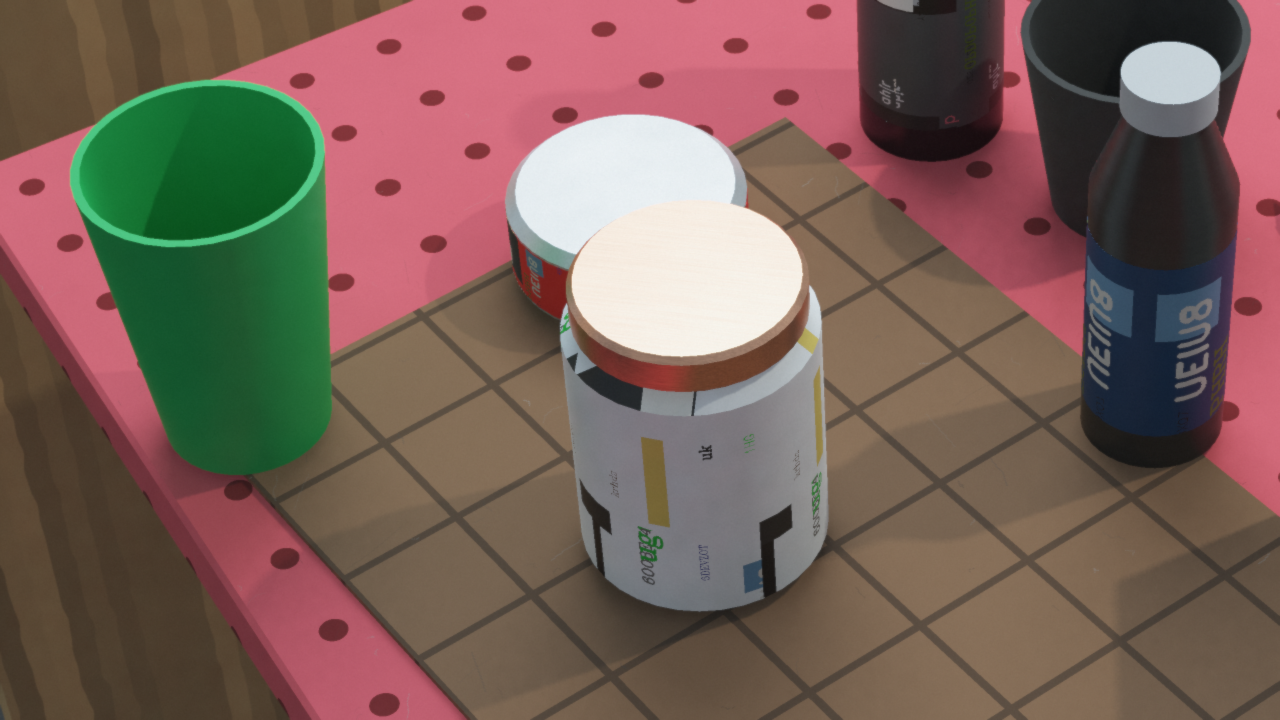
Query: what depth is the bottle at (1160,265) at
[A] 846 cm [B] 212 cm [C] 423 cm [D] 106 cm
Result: D
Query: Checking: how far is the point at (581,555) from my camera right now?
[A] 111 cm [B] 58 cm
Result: A
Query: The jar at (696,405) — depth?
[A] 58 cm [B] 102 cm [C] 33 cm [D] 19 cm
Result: B
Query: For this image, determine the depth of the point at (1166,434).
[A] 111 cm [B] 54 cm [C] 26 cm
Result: A
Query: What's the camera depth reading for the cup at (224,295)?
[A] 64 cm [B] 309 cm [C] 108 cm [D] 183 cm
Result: C
